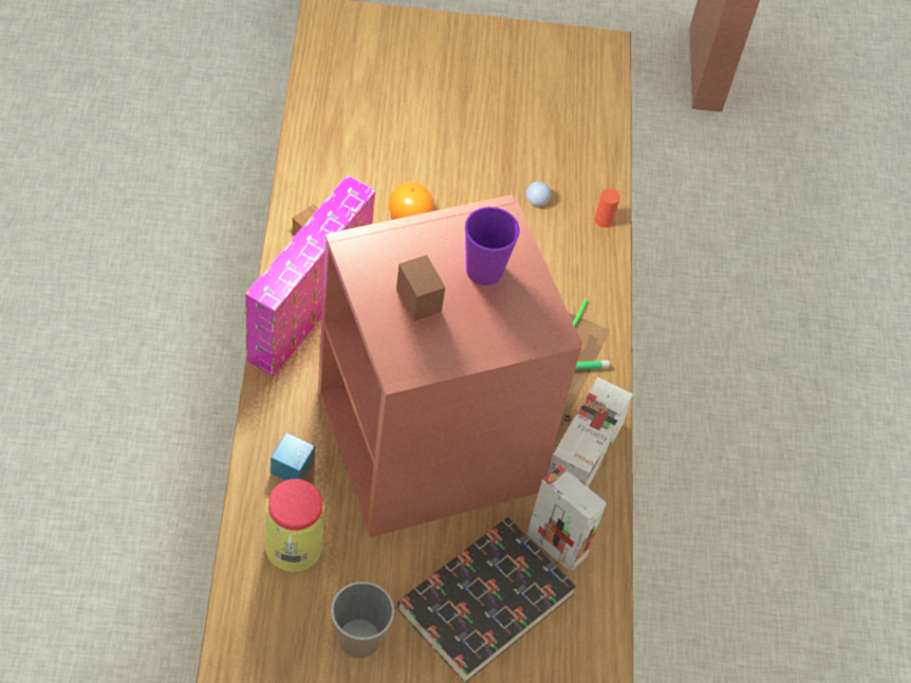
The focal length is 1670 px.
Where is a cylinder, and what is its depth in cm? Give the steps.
Location: (607, 208)
Edges: (601, 227), (612, 188)
Span in pixels = √((612 - 601)² + (227 - 188)²) = 41 px
Actual span ≈ 7.2 cm
Depth = focal length · actual span / span in pixels = 1670 · 7.2 / 41 = 293.3 cm
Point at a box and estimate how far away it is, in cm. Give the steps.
Location: (300, 279)
Edges: (246, 352), (374, 193)
Span in pixels = √((374 - 246)² + (352 - 193)²) = 204 px
Actual span ≈ 32.3 cm
Depth = focal length · actual span / span in pixels = 1670 · 32.3 / 204 = 264.4 cm
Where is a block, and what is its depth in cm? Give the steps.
Location: (420, 287)
Edges: (406, 261), (434, 313)
Span in pixels = √((434 - 406)² + (313 - 261)²) = 59 px
Actual span ≈ 8.1 cm
Depth = focal length · actual span / span in pixels = 1670 · 8.1 / 59 = 229.3 cm
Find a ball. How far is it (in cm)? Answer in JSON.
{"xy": [538, 193], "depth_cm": 286.8}
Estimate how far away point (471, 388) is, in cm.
224.0
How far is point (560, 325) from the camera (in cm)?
226.7
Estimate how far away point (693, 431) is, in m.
3.474
